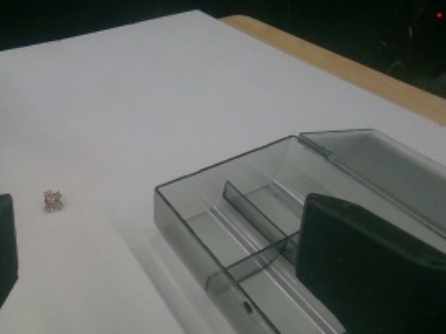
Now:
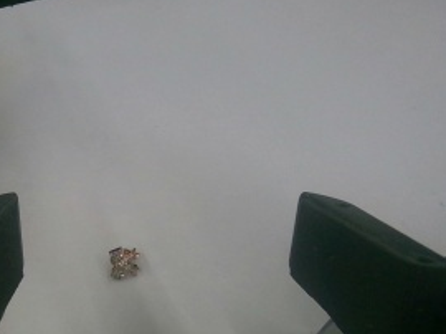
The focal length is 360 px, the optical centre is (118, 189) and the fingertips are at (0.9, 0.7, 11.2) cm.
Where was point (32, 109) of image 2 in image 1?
out of view
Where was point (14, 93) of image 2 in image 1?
out of view
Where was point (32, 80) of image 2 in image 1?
out of view
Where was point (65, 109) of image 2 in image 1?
[14, 124]
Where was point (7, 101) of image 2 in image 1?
out of view
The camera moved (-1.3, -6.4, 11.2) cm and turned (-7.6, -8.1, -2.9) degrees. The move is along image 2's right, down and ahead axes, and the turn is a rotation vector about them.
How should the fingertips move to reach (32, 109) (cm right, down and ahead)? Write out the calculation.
In image 1: out of view, so can't triangulate
Estimated depth ≈ 25.9 cm
Right of the camera = (x - centre x) × depth / focal length = (32 - 118) × 25.9 / 360 = -6.2 cm
Down from the camera = (y - centre y) × depth / focal length = (109 - 189) × 25.9 / 360 = -5.8 cm
Offset = (right, down, depth) - fingertips = (-6.2, -5.8, 25.9) - (0.9, 0.7, 11.2) = (-7.1, -6.5, 14.7) cm
Between the fingers? no
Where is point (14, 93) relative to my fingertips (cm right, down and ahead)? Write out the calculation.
In image 1: out of view, so can't triangulate
Estimated depth ≈ 27.4 cm
Right of the camera = (x - centre x) × depth / focal length = (14 - 118) × 27.4 / 360 = -7.9 cm
Down from the camera = (y - centre y) × depth / focal length = (93 - 189) × 27.4 / 360 = -7.3 cm
Offset = (right, down, depth) - fingertips = (-7.9, -7.3, 27.4) - (0.9, 0.7, 11.2) = (-8.8, -8.0, 16.2) cm
Between the fingers? no
